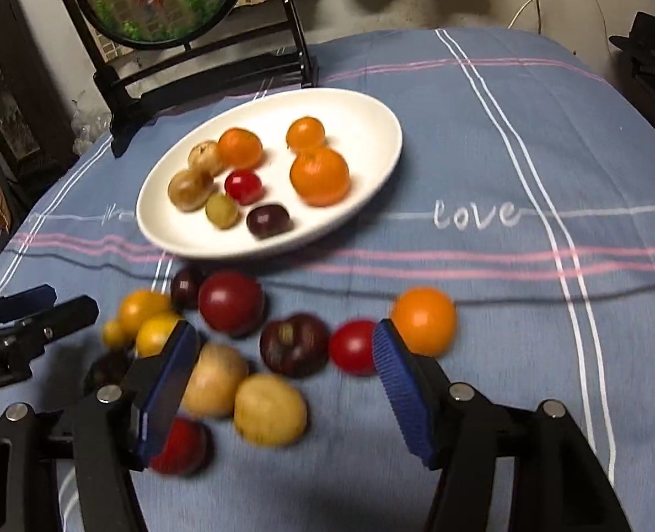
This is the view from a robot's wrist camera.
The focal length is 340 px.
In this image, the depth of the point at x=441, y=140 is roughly 28.7 cm.
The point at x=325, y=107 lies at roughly 34.4 cm from the camera.
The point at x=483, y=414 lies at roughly 7.2 cm from the camera.
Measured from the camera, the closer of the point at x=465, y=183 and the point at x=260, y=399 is the point at x=260, y=399.
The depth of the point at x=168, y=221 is 28.8 cm.
